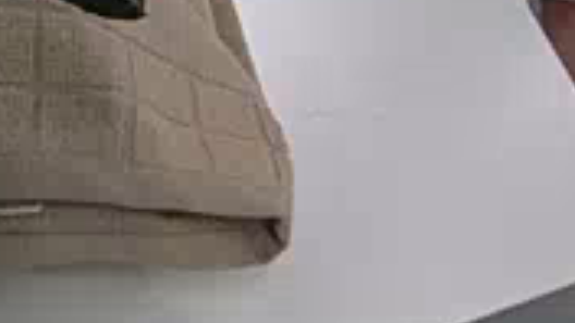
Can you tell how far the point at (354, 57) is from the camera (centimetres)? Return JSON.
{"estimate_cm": 45.4}
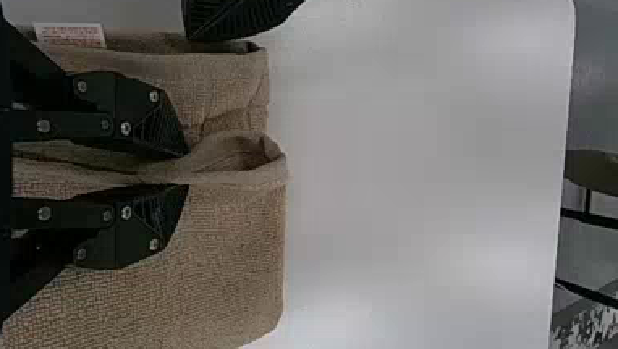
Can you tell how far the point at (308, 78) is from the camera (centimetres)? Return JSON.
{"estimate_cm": 27.4}
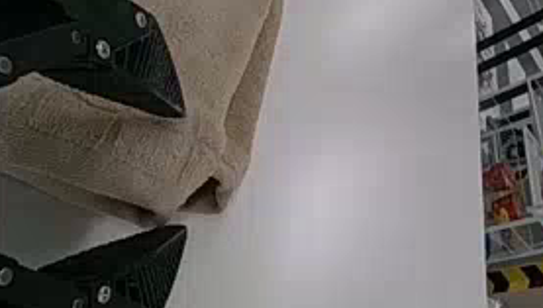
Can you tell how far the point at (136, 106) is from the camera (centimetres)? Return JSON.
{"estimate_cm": 18.8}
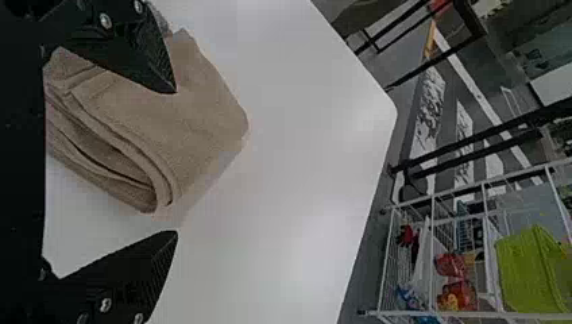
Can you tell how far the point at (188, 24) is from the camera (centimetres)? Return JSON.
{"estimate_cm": 44.4}
